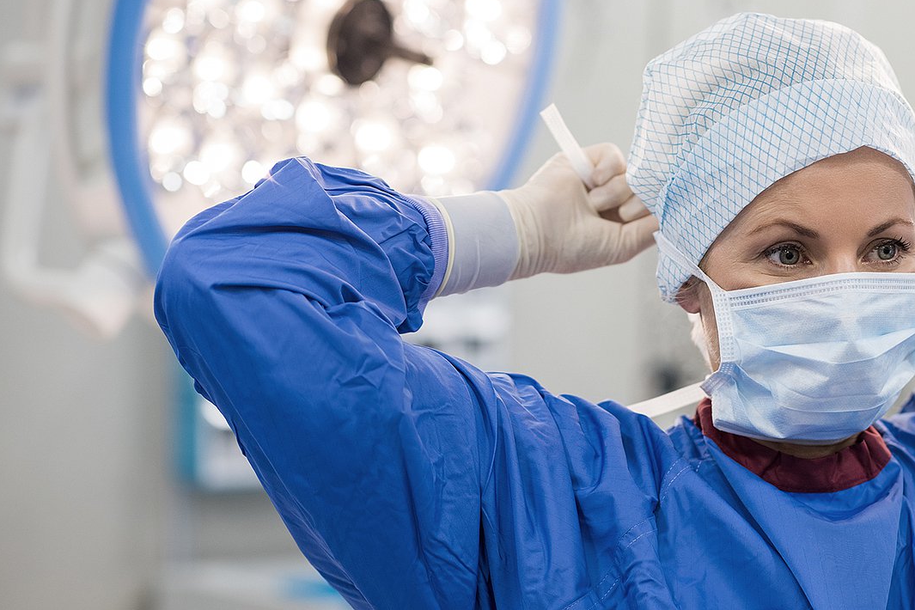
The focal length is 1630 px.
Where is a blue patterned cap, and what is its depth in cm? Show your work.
Location: (756, 123)
Opposite edges: (632, 185), (885, 58)
Size in pixels = √((885 − 632)² + (185 − 58)²) = 283 px
Physical size ≈ 20.4 cm
Distance = focal length × physical size / size in pixels = 1630 × 20.4 / 283 = 117.5 cm
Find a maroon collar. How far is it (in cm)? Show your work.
Location: (802, 468)
Opposite edges: (695, 423), (883, 468)
Size in pixels = √((883 − 695)² + (468 − 423)²) = 193 px
Physical size ≈ 14.3 cm
Distance = focal length × physical size / size in pixels = 1630 × 14.3 / 193 = 120.8 cm
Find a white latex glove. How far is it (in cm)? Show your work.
Location: (577, 216)
Opposite edges: (518, 234), (638, 199)
Size in pixels = √((638 − 518)² + (234 − 199)²) = 125 px
Physical size ≈ 9.9 cm
Distance = focal length × physical size / size in pixels = 1630 × 9.9 / 125 = 129.1 cm
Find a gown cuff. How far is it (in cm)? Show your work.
Location: (434, 247)
Opposite edges: (430, 200), (436, 295)
Size in pixels = √((436 − 430)² + (295 − 200)²) = 95 px
Physical size ≈ 6.9 cm
Distance = focal length × physical size / size in pixels = 1630 × 6.9 / 95 = 118.4 cm
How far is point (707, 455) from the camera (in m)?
1.227
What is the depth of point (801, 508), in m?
1.184
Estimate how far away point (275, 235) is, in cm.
109.1
